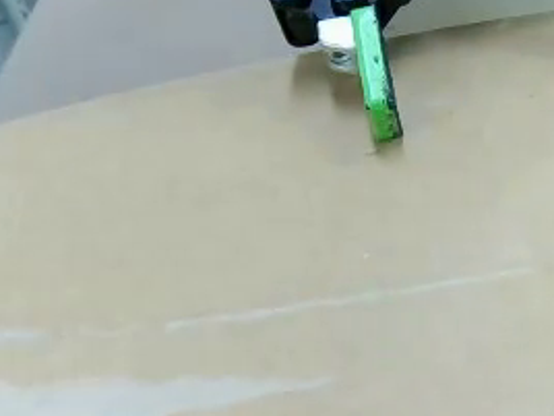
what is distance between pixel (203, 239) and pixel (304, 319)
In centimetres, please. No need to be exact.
5 cm
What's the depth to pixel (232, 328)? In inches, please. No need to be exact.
8 in
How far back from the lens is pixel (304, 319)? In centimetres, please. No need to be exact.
19 cm
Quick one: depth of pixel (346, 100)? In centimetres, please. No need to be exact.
29 cm
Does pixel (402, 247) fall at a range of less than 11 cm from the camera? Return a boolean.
false
